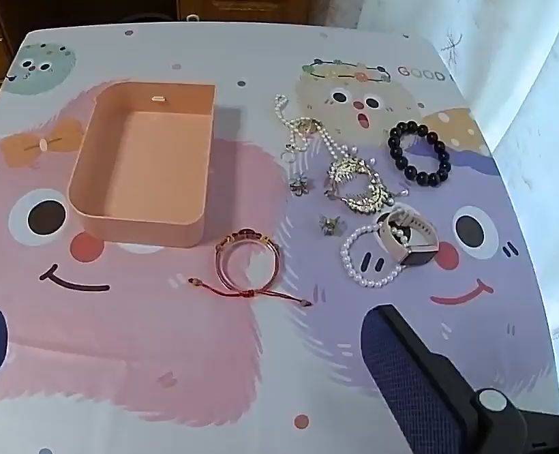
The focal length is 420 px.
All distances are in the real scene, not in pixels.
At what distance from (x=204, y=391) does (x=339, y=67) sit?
0.450 metres

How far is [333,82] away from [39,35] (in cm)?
45.0

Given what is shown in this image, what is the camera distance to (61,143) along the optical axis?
1.392ft

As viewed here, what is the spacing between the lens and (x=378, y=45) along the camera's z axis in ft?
1.978

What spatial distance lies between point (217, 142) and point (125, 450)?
328 mm

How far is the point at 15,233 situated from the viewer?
1.188 ft

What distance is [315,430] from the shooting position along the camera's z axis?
1.067 ft

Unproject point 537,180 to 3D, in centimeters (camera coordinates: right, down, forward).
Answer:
(31.2, -4.4, 43.0)

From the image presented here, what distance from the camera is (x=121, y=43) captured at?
525 millimetres

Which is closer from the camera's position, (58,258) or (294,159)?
(58,258)

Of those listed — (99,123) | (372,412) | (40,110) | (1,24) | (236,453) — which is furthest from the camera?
(1,24)

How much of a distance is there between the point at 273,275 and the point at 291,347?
0.227 ft

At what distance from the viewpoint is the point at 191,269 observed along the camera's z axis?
37.8 centimetres

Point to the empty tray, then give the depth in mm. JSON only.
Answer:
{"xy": [140, 164], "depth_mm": 425}

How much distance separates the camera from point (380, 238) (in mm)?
428

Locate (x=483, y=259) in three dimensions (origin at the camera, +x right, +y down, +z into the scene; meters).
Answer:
(0.234, 0.040, 0.436)

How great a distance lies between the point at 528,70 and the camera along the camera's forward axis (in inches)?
16.66

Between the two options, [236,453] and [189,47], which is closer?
[236,453]
